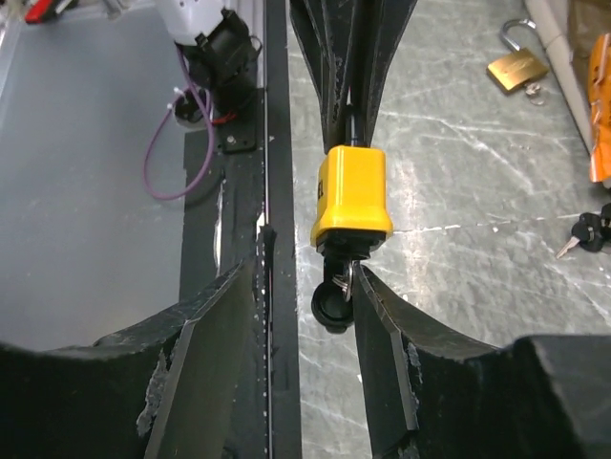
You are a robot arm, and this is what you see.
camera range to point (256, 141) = 56.5 cm
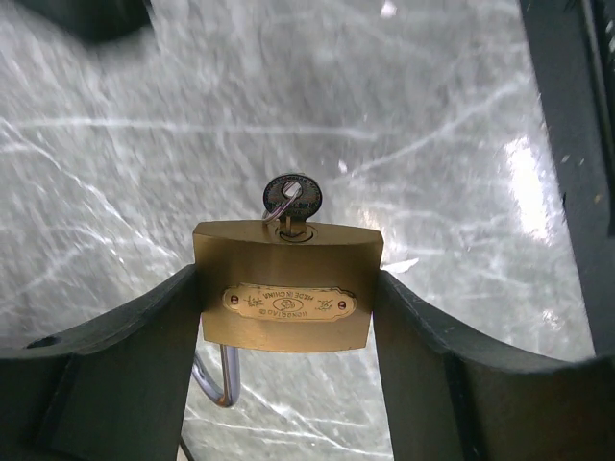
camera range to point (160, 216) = 32.9 cm
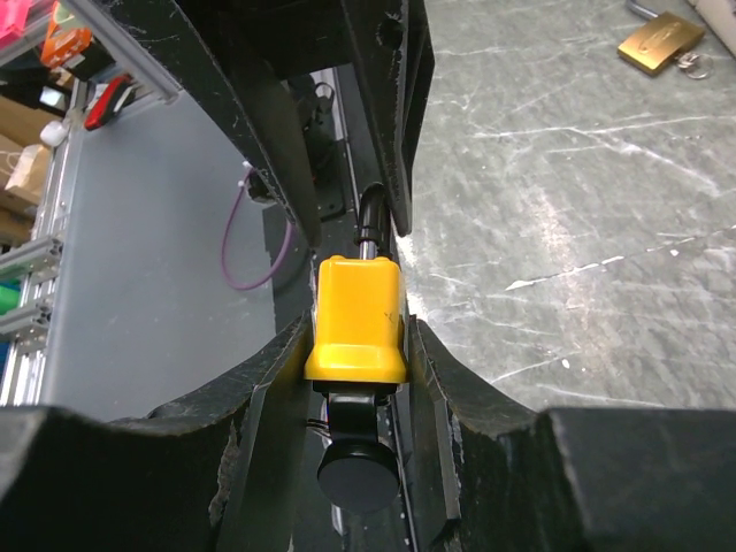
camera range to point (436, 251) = 49.6 cm
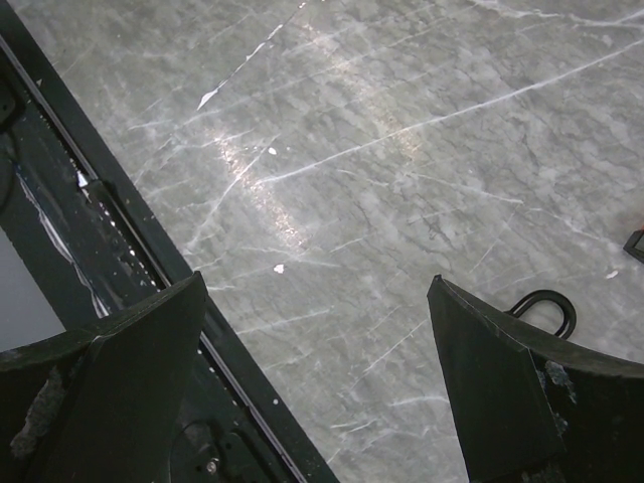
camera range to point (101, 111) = 40.9 cm
